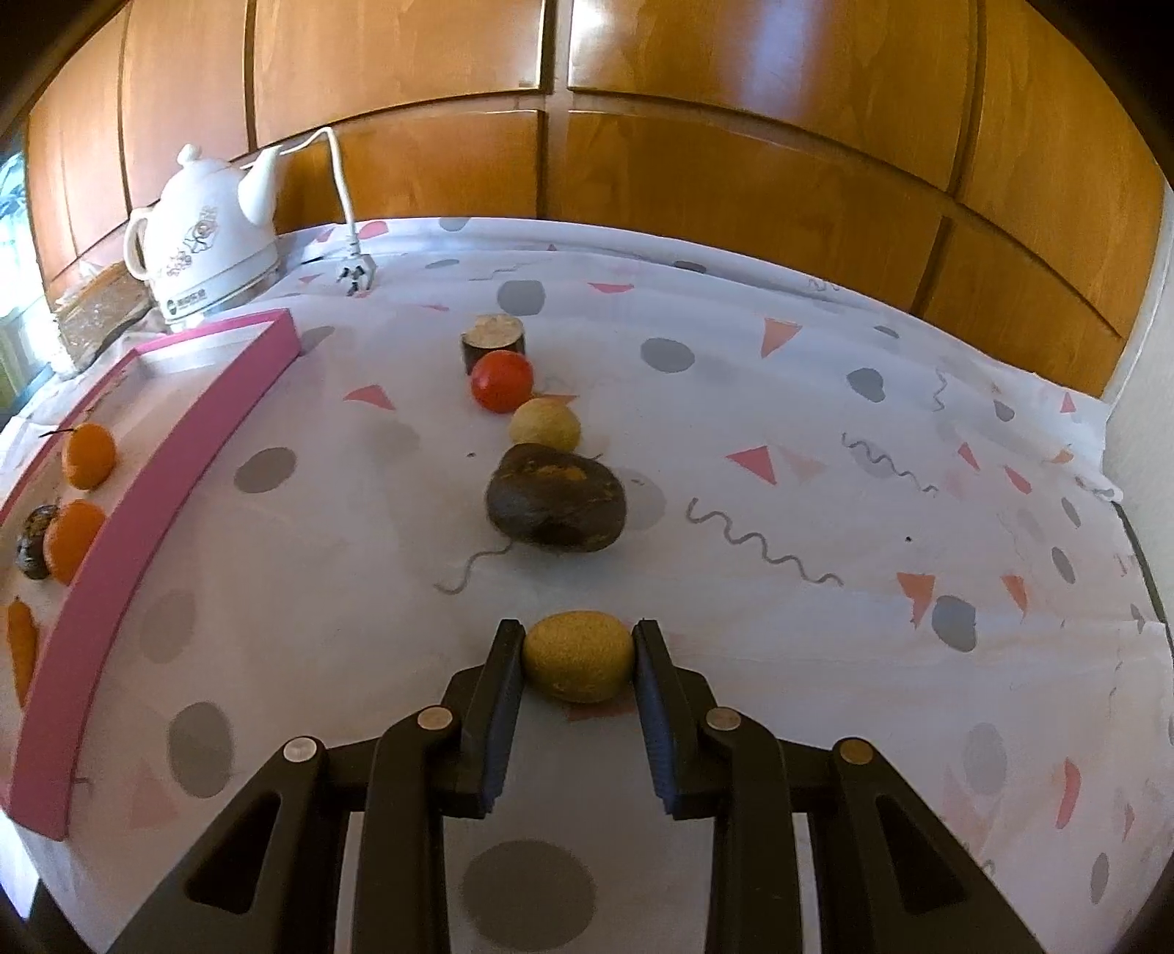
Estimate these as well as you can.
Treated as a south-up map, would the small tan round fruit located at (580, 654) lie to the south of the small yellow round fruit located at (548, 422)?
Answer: No
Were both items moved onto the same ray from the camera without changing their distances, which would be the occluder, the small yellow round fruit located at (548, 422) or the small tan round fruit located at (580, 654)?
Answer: The small tan round fruit
